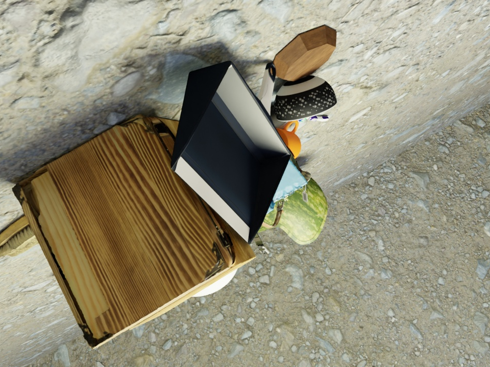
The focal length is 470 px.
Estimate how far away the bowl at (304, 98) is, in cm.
89.1
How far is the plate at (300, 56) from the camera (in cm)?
81.2
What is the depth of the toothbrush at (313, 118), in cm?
120.9
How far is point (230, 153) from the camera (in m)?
0.692
